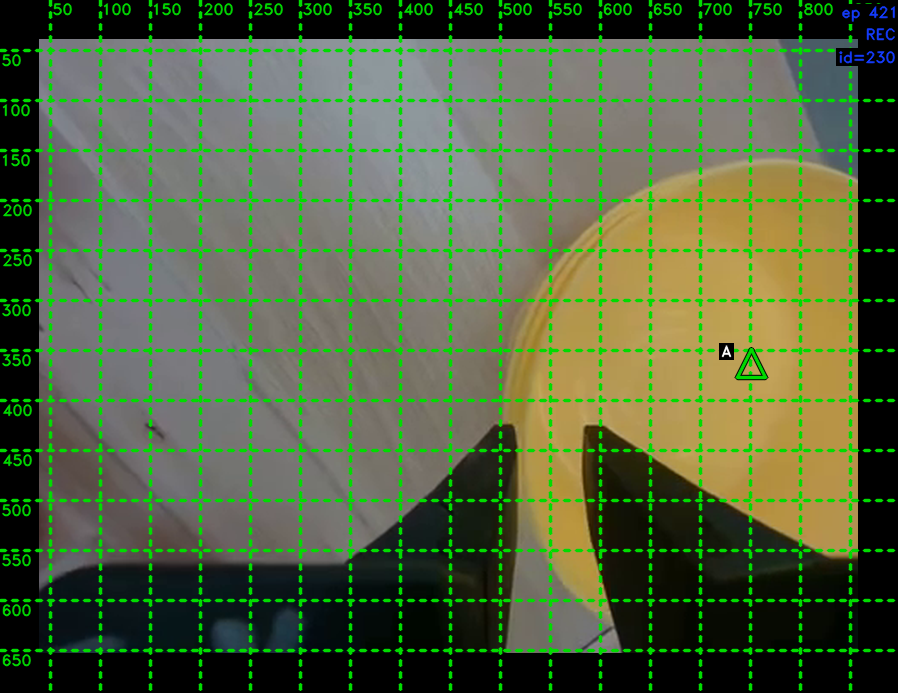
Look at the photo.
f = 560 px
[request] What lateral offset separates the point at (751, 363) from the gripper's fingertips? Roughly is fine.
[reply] right by 69 millimeters
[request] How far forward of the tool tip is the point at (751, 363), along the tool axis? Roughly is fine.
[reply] around 65 millimeters
